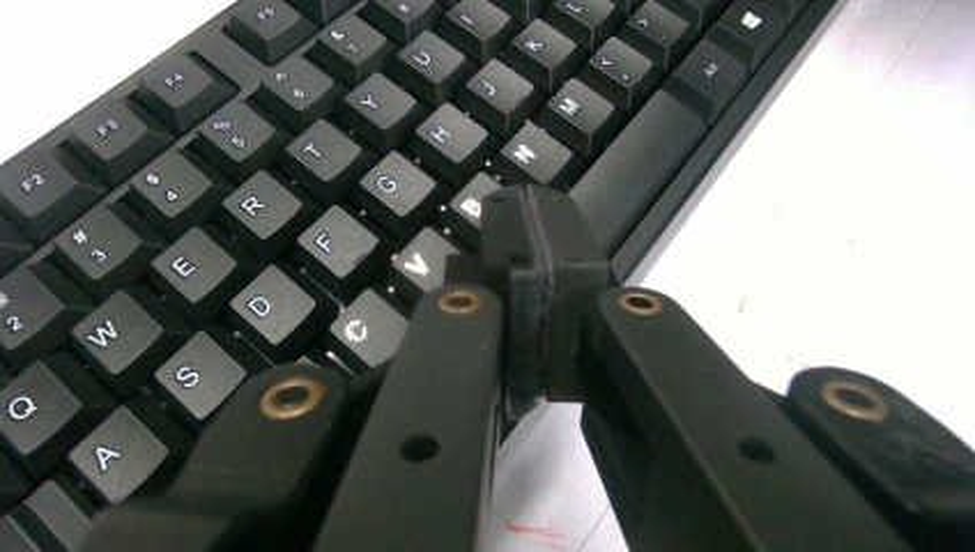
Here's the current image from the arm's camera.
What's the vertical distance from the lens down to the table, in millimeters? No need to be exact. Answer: 117 mm.
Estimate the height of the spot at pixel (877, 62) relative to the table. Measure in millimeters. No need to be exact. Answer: 0 mm.
